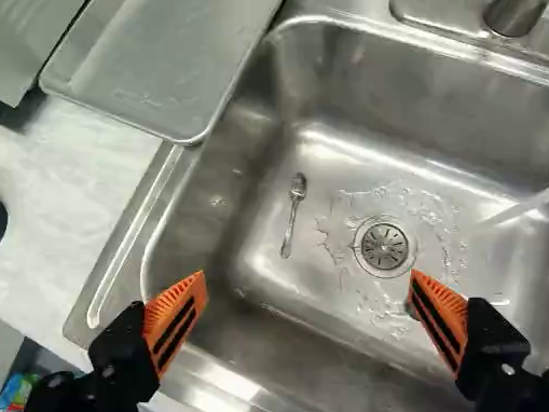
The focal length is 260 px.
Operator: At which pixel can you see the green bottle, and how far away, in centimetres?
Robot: The camera can't see the green bottle from here.
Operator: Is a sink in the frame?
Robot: yes
